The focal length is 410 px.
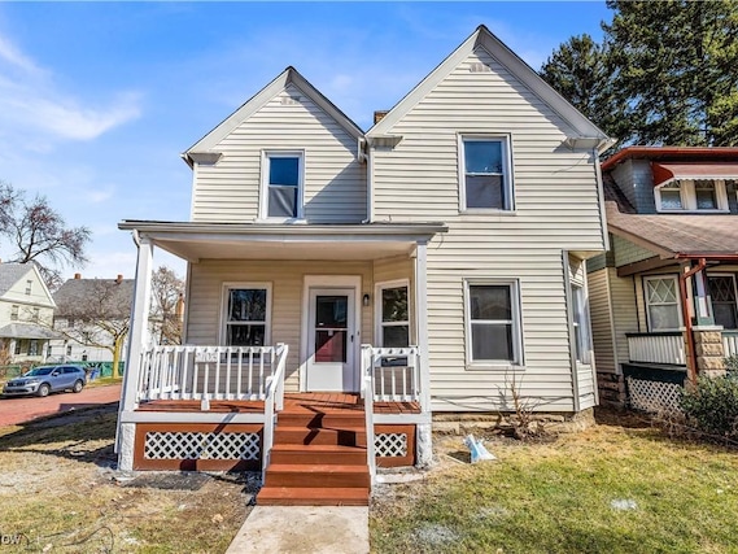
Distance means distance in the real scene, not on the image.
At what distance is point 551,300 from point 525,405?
6.82ft

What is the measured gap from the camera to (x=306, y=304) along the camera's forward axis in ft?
27.6

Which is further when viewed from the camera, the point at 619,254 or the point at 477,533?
the point at 619,254

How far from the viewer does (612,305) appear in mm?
10778

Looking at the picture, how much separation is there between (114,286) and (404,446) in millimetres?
40311

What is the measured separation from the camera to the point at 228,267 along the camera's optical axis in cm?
850

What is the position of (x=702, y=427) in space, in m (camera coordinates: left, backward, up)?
(-5.87, -7.20, -2.65)

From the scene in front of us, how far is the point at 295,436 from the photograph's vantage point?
5598mm

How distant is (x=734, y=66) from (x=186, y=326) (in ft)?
79.9

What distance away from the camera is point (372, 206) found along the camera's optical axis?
821 cm

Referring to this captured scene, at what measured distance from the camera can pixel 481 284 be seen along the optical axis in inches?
317

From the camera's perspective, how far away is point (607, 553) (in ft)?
11.7

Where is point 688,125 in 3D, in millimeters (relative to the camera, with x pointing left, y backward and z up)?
(-15035, -19267, 7154)

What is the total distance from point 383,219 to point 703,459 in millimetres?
6449

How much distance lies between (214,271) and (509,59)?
768 cm

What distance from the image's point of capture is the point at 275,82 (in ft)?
30.7

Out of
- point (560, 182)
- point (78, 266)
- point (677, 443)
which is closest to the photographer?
point (677, 443)

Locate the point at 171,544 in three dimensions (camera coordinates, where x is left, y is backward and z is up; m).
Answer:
(1.83, -3.74, -2.48)

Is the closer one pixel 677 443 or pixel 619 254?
pixel 677 443

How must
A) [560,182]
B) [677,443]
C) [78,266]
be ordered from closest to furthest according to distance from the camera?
[677,443]
[560,182]
[78,266]

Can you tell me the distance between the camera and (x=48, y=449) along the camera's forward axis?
22.9 feet

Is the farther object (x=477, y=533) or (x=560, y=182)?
(x=560, y=182)

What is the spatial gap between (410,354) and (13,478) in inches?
228
